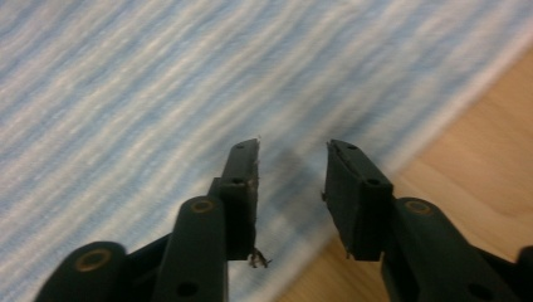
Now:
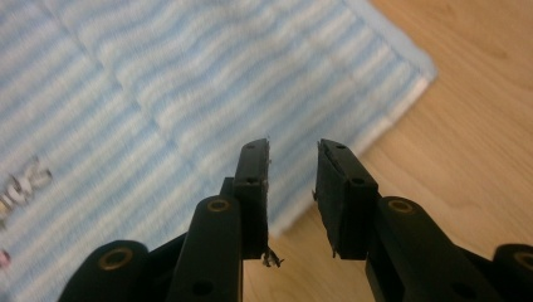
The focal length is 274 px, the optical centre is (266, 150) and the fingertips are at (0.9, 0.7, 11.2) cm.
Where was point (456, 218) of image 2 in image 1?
[508, 228]
